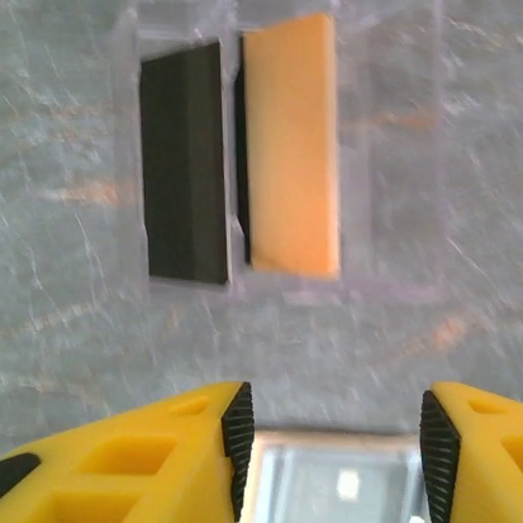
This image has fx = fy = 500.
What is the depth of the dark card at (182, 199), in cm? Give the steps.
Actual span ≈ 8.2 cm
Endpoints: (179, 51), (185, 280)
Span in the image = √((185 - 179)² + (280 - 51)²) = 229 px
Distance = focal length × actual span / span in the image = 500 × 8.2 / 229 = 17.9 cm
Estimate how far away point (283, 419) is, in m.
0.223
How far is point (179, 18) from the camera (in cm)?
20.7
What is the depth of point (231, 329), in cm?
21.7
